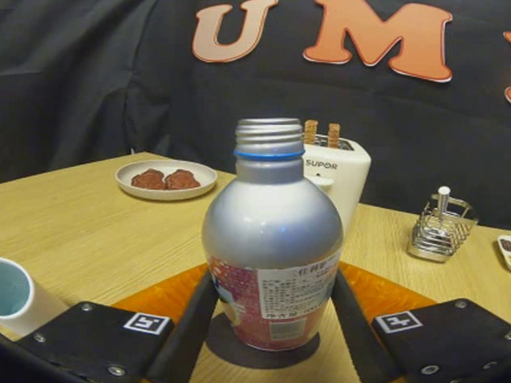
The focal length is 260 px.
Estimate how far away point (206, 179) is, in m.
0.531
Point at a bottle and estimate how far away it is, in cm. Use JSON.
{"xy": [272, 238], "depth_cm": 9.6}
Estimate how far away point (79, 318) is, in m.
0.063
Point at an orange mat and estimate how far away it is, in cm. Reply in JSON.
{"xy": [388, 295], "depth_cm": 9.9}
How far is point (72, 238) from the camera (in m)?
0.266
